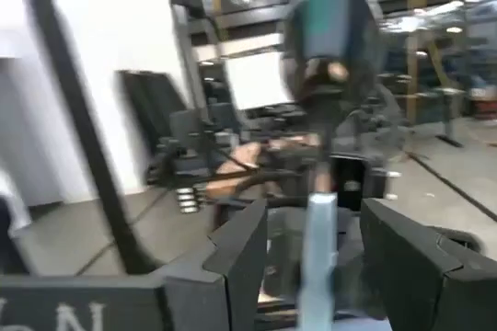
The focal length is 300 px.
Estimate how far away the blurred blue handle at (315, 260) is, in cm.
14.1
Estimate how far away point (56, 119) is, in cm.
402.8
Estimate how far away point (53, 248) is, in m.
3.32
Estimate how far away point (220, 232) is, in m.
0.08
